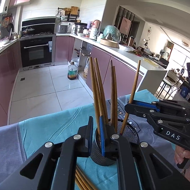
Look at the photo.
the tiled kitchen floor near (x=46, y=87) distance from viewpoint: 1.427 m
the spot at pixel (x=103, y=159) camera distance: 0.156 m
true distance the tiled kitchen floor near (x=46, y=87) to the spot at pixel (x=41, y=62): 0.884 m
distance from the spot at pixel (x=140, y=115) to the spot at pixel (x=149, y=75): 0.668 m
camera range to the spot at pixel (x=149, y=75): 0.651 m
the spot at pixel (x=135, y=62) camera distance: 0.644 m
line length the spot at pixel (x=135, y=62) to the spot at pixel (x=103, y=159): 0.687 m
